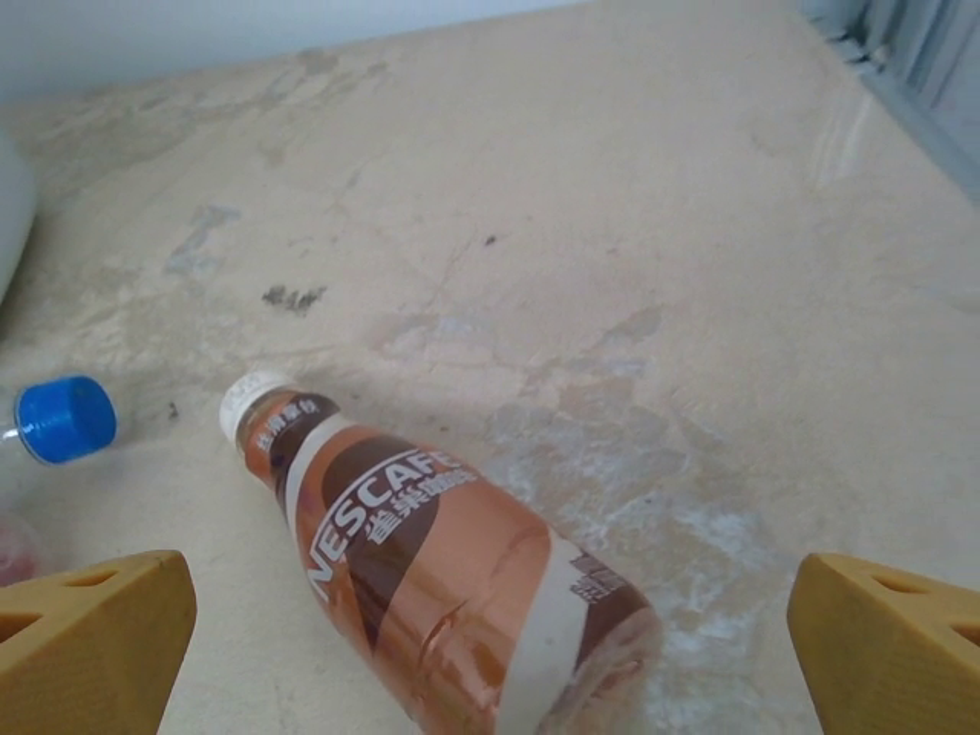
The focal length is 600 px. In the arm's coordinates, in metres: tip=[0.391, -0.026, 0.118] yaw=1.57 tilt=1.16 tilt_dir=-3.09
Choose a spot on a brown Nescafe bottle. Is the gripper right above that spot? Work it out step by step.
Brown Nescafe bottle: pixel (437, 588)
Spot straight below the gripper: (512, 647)
Offset right in the image ~ -0.017 m
Offset up in the image ~ 0.013 m
Image right, in the arm's axes = (cos(yaw), sin(yaw)) = (cos(1.57), sin(1.57)) = (0.001, 1.000)
Image up, in the arm's axes = (-sin(yaw), cos(yaw)) = (-1.000, 0.001)
Move = offset right * image right + offset up * image up = -0.017 * (0.001, 1.000) + 0.013 * (-1.000, 0.001) = (-0.013, -0.017) m
Target = tip + move = (0.391, -0.026) + (-0.013, -0.017) = (0.378, -0.043) m
Length of the move = sqrt((-0.013)**2 + (-0.017)**2) = 0.021 m
Lined up (within 0.02 m)? 0.021 >= 0.02, so no
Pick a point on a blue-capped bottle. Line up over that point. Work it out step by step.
Blue-capped bottle: pixel (62, 418)
Spot straight below the gripper: (512, 647)
Offset right in the image ~ -0.162 m
Offset up in the image ~ 0.086 m
Image right, in the arm's axes = (cos(yaw), sin(yaw)) = (cos(1.57), sin(1.57)) = (0.001, 1.000)
Image up, in the arm's axes = (-sin(yaw), cos(yaw)) = (-1.000, 0.001)
Move = offset right * image right + offset up * image up = -0.162 * (0.001, 1.000) + 0.086 * (-1.000, 0.001) = (-0.086, -0.162) m
Target = tip + move = (0.391, -0.026) + (-0.086, -0.162) = (0.305, -0.188) m
Length of the move = sqrt((-0.086)**2 + (-0.162)**2) = 0.183 m
Already lined up (within 0.02 m)? 0.183 >= 0.02, so no
